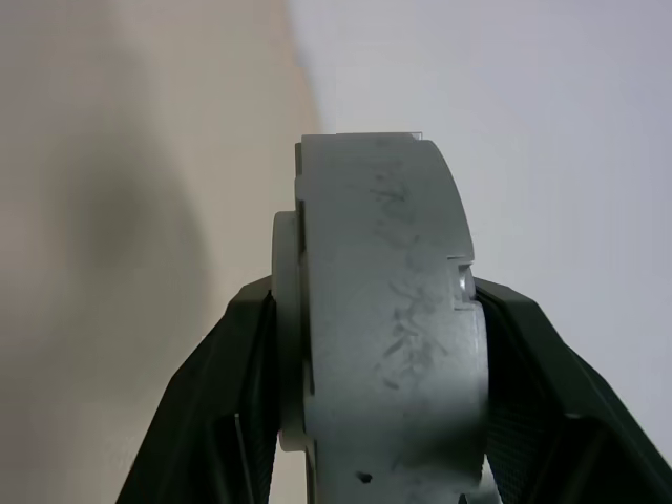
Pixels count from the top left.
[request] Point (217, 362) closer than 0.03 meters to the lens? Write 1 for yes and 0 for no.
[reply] 0
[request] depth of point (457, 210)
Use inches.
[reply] 3.0 inches.
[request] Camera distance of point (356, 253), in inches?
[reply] 2.8 inches.
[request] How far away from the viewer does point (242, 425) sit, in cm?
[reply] 5.7 centimeters.
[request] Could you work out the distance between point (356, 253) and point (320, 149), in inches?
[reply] 1.2 inches.
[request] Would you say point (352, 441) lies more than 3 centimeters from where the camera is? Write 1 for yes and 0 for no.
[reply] 1
